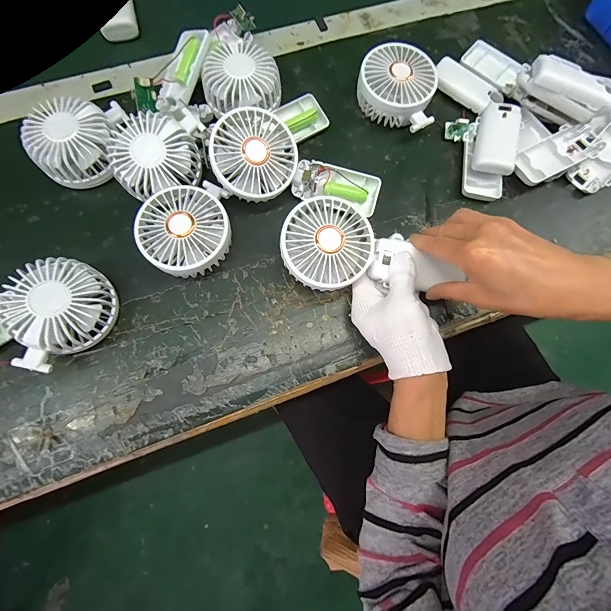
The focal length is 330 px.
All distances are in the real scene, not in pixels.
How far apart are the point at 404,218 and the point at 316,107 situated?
17.0cm

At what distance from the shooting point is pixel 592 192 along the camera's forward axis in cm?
38.8

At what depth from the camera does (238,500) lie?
0.967 metres

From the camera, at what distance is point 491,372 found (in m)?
0.496

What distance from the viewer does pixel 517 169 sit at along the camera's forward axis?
0.378 metres

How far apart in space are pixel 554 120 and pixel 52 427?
63.8 centimetres

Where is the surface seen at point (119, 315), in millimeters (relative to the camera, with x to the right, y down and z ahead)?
(-190, 10, 333)

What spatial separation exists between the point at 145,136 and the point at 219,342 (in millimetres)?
215

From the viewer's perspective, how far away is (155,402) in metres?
0.317

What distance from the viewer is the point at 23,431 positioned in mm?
306

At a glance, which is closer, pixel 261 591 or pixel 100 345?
pixel 100 345

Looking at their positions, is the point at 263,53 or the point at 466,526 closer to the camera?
the point at 466,526

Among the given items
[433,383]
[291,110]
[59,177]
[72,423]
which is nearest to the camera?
[433,383]

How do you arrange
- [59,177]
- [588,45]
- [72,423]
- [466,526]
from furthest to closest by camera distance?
[588,45], [59,177], [72,423], [466,526]

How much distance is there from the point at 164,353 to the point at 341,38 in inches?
18.14

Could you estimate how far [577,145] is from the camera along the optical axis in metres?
0.381

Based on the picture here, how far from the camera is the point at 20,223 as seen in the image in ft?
1.148

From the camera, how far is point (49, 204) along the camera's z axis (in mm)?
355

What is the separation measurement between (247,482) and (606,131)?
108.4 centimetres

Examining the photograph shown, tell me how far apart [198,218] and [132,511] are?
1028 millimetres

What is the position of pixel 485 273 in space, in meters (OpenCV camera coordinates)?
(0.136, -0.024, 0.245)

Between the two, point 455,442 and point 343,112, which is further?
point 343,112

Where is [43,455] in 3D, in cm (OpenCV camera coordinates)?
(-24.4, 13.9, 30.3)
